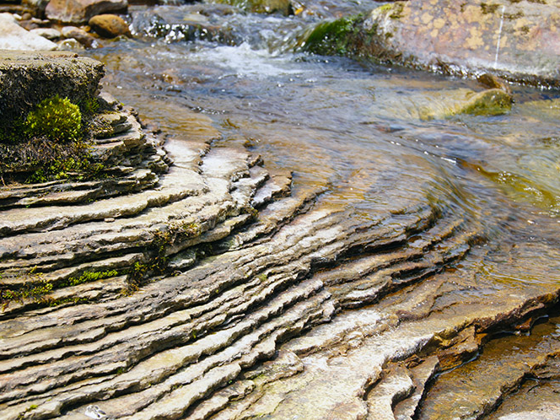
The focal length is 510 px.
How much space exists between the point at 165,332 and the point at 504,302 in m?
4.14

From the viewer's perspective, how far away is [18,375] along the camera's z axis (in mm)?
3775

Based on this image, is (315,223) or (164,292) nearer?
(164,292)

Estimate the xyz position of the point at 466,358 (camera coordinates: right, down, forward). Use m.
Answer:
(2.06, 1.63, 5.66)

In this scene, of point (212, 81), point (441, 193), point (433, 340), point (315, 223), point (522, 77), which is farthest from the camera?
point (522, 77)

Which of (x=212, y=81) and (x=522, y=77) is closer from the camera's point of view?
(x=212, y=81)

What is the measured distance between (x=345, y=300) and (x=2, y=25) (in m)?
12.6

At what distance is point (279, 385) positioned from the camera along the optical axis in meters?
4.60

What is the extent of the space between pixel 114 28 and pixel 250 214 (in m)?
13.6

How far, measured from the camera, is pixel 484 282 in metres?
6.74

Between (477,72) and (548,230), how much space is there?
31.4 ft

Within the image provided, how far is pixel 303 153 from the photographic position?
364 inches

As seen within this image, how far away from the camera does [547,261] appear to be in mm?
7496

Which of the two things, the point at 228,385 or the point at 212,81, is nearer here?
the point at 228,385

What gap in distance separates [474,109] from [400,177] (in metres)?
5.88

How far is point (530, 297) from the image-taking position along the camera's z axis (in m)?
6.37

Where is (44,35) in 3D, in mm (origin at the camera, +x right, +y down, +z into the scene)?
(-7265, -5393, 15616)

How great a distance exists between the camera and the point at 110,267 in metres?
4.77

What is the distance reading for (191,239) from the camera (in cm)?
543

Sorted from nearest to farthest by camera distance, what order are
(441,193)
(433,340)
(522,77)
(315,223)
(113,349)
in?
(113,349)
(433,340)
(315,223)
(441,193)
(522,77)

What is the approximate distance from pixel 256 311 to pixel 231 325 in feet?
1.25

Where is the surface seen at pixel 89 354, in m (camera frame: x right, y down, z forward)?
(-1.55, 1.18, 4.13)

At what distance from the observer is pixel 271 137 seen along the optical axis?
991cm
